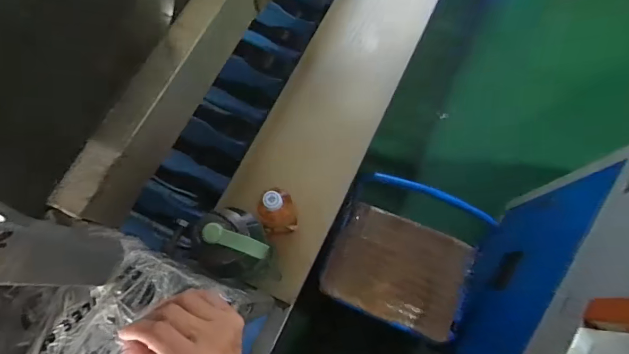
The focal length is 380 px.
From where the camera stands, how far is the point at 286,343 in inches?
53.47

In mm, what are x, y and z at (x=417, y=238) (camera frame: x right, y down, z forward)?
(261, 156, 968)

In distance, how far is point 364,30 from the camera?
0.988m

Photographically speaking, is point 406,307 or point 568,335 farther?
point 406,307

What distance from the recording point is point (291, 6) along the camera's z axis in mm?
1370

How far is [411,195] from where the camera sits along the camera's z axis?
144.6 centimetres

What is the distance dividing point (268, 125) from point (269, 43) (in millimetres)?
301

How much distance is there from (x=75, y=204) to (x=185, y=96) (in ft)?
0.598

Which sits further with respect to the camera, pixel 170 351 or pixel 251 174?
pixel 251 174

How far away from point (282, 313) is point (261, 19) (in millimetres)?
811

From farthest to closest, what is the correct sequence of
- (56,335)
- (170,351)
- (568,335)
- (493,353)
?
(493,353)
(568,335)
(56,335)
(170,351)

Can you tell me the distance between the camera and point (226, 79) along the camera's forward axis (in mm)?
1096

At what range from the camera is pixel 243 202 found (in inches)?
31.62

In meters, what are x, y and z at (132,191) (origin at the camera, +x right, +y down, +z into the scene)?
(-0.227, 0.018, 0.478)

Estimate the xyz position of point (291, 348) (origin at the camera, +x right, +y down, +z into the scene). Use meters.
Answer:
(-0.080, 0.606, 1.352)

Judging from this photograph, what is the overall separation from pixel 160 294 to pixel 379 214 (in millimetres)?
720

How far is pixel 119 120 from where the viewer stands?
0.442m

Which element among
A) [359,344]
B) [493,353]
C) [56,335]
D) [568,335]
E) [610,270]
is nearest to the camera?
[56,335]

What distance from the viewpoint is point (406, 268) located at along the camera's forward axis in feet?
3.184

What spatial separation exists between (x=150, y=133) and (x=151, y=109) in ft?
0.093

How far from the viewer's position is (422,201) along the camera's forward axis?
140.9 centimetres

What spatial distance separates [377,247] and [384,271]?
2.42 inches

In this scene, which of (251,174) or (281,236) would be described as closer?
(281,236)
